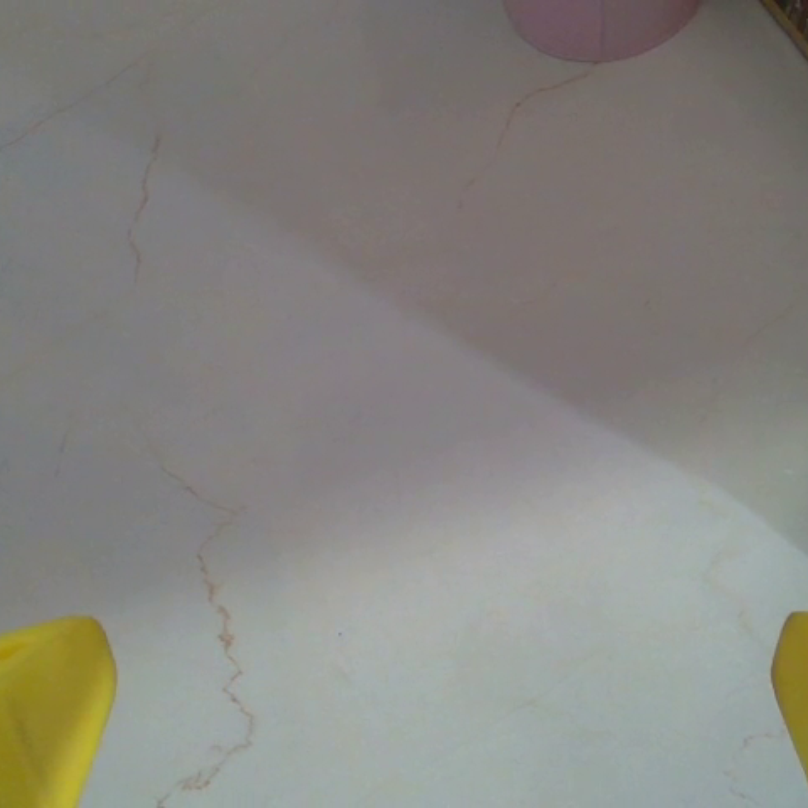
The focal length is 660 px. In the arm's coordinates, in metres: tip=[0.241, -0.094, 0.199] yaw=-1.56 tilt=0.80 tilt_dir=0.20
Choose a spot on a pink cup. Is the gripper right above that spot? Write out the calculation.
Pink cup: at (566, 29)
Where the gripper would land: (527, 639)
Gap right in the image ≈ 0.036 m
Gap up in the image ≈ 0.284 m
Image right, in the arm's axes = (cos(yaw), sin(yaw)) = (cos(-1.56), sin(-1.56)) = (0.011, -1.000)
Image up, in the arm's axes = (-sin(yaw), cos(yaw)) = (1.000, 0.011)
Move = gap right * image right + gap up * image up = 0.036 * (0.011, -1.000) + 0.284 * (1.000, 0.011) = (0.284, -0.033) m
Target = tip + move = (0.241, -0.094) + (0.284, -0.033) = (0.525, -0.127) m
Length of the move = sqrt(0.284^2 + (-0.033)^2) = 0.286 m
Lined up (within 0.02 m)? 0.286 >= 0.02, so no
